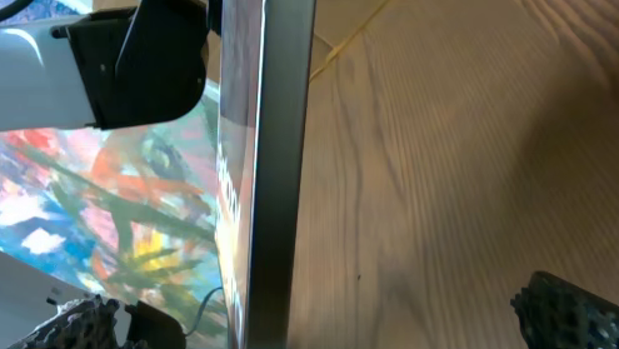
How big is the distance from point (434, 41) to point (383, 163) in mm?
167

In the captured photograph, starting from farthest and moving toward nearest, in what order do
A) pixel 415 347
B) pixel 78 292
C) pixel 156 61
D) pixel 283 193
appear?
pixel 78 292 > pixel 415 347 > pixel 156 61 > pixel 283 193

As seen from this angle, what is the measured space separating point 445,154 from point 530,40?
0.123 meters

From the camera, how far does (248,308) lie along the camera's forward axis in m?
0.072

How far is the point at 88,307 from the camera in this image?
8.7cm

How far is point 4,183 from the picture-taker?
42.19 inches

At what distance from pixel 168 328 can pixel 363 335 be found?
0.179m

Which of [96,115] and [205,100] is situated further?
[205,100]

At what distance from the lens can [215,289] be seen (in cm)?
135.3

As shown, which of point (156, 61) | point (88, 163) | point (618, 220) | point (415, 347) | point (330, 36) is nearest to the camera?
point (156, 61)

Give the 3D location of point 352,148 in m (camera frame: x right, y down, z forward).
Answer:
(0.055, -0.034, 0.528)

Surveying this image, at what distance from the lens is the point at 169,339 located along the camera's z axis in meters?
0.369

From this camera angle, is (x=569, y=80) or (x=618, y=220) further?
(x=569, y=80)

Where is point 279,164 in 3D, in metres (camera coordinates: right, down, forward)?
(-0.005, -0.002, 0.064)

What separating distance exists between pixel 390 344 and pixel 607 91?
23.9 centimetres

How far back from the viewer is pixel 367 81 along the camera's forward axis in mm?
588

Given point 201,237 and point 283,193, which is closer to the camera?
point 283,193

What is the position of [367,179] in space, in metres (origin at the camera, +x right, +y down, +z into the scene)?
(0.065, 0.006, 0.464)

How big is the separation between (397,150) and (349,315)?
0.589ft

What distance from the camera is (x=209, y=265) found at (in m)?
1.268

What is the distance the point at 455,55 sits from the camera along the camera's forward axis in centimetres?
43.9

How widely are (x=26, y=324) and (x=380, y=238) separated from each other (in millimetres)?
299

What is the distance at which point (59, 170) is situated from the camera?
40.50 inches
